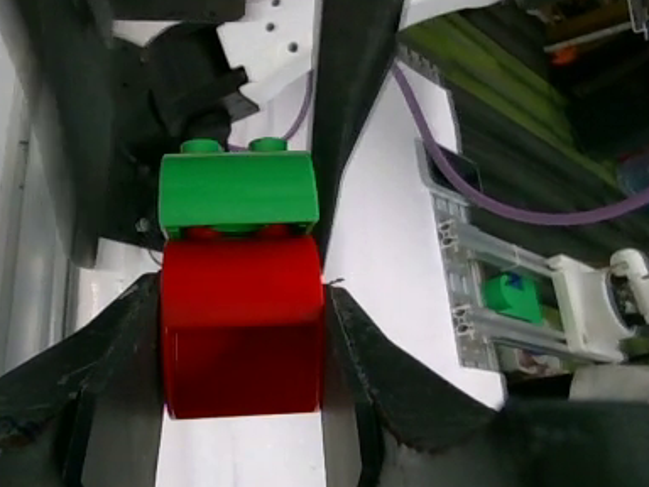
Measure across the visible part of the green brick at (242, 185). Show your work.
Actual size ~ 3.2 cm
Endpoints: (158, 190), (315, 182)
Size in the image = sqrt((315 - 158)**2 + (190 - 182)**2) = 157 px
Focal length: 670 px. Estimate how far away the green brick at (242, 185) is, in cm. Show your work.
Depth = focal length * actual size / size in the image = 670 * 3.2 / 157 = 13.7 cm
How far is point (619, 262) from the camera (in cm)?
102.9
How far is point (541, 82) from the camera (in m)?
3.968
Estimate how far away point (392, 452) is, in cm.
6.6
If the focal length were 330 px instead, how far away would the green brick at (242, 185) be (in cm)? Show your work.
Depth = focal length * actual size / size in the image = 330 * 3.2 / 157 = 6.7 cm
